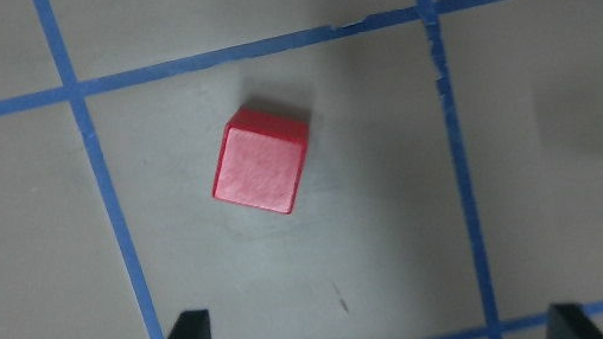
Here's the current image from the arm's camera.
1. Please say distance from gripper finger tip until the red block at 260,162.
A. 13.8 centimetres
B. 28.1 centimetres
A. 13.8 centimetres
